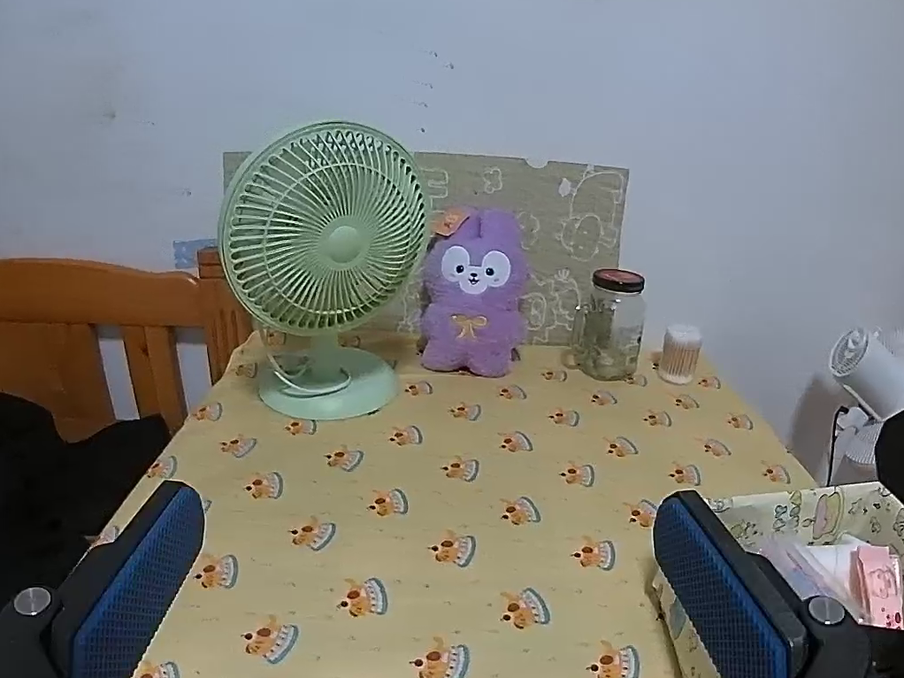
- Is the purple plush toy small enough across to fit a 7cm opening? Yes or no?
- no
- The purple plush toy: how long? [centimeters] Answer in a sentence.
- The actual length of the purple plush toy is close to 22.0cm.
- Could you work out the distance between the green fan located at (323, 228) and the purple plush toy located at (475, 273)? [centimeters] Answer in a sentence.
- The segment joining the green fan located at (323, 228) and the purple plush toy located at (475, 273) has a length of 26.8cm.
